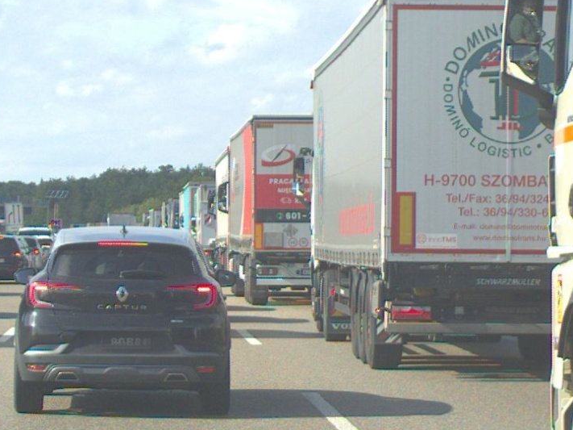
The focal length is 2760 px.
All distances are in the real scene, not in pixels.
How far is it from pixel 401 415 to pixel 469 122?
583 cm

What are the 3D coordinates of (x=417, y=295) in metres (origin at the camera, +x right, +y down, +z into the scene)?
(1.41, 0.87, 29.80)

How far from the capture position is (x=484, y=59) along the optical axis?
2798 centimetres

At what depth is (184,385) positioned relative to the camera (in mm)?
22134

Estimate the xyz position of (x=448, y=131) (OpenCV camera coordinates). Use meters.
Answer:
(1.64, -0.84, 27.96)

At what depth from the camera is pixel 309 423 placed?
21.7 m

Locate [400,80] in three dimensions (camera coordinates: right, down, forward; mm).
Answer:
(1149, -1351, 27934)

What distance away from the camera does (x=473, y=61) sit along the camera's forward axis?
27986 millimetres

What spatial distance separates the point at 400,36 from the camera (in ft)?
94.7

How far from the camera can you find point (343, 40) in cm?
2793

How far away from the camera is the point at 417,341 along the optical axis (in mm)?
30344

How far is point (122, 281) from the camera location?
2213cm

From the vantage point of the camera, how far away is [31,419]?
22.1m

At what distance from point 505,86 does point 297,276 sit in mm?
29669
